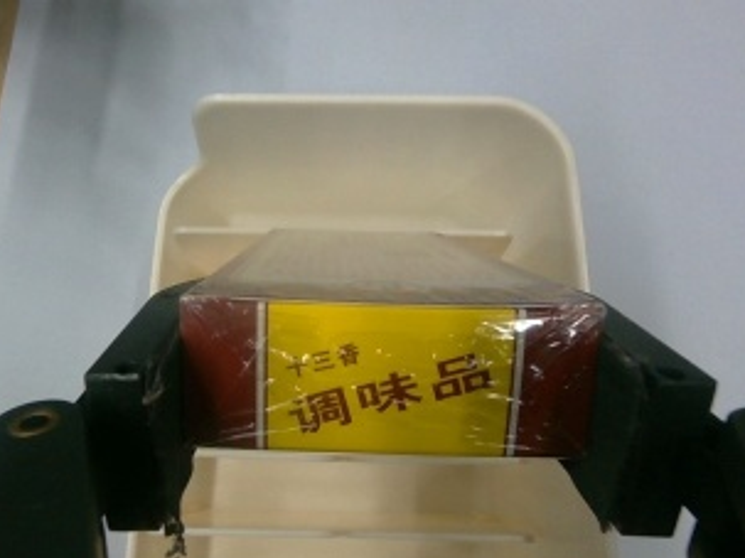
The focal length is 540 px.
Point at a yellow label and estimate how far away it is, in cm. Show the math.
Position in the image: (387, 374)
Endpoints: (264, 375), (512, 382)
Span in the image = √((512 − 264)² + (382 − 375)²) = 248 px
True span ≈ 3.5 cm
Depth = focal length × true span ÷ span in the image = 540 × 3.5 ÷ 248 = 7.6 cm
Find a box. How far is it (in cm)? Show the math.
Position in the image: (377, 342)
Endpoints: (182, 336), (597, 348)
Span in the image = √((597 − 182)² + (348 − 336)²) = 415 px
True span ≈ 6.0 cm
Depth = focal length × true span ÷ span in the image = 540 × 6.0 ÷ 415 = 7.8 cm
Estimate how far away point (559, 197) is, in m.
0.17
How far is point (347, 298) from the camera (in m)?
0.08
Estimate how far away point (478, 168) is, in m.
0.20
